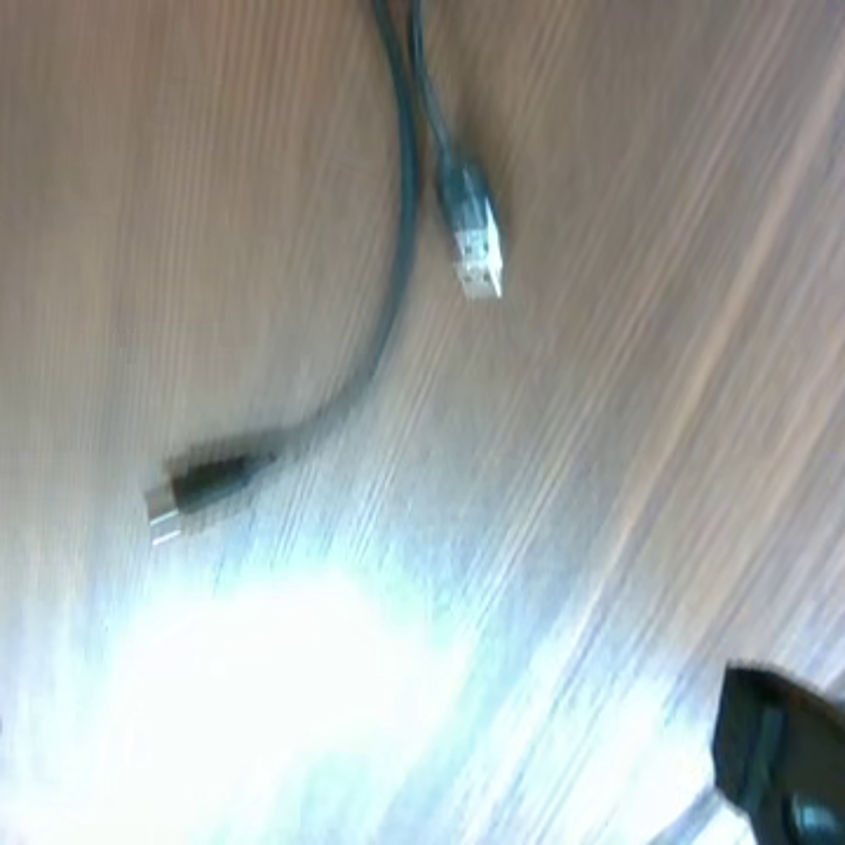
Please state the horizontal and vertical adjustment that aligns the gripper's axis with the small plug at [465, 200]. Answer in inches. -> Move 1.0 in right and 1.6 in up.
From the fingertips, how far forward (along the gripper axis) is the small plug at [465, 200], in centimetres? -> 14.0 cm or so.
